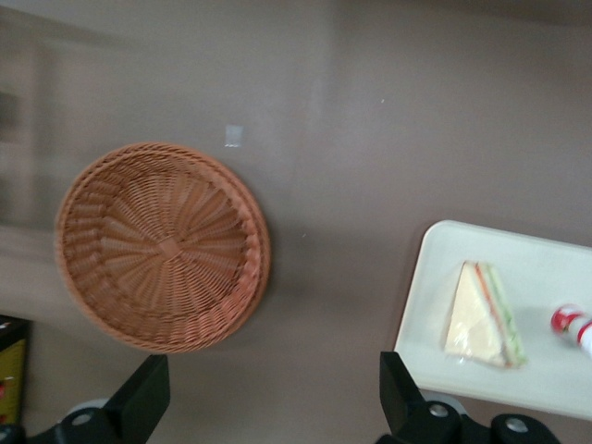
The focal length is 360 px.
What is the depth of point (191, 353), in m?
0.570
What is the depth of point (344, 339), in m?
0.563
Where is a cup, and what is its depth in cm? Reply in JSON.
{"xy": [573, 324], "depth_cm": 51.6}
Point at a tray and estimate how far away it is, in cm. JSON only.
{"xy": [444, 251], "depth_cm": 53.6}
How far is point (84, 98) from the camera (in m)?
0.511
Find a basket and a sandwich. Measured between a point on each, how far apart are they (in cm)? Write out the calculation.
Basket: pixel (162, 244), depth ~ 52.6 cm
Sandwich: pixel (486, 317), depth ~ 54.2 cm
Gap in the image plane ~ 49.8 cm
Depth gap = 54.2 - 52.6 = 1.6 cm
Distance = sqrt(gap in the image plane**2 + depth gap**2) = sqrt(49.8**2 + 1.6**2) = 49.8 cm
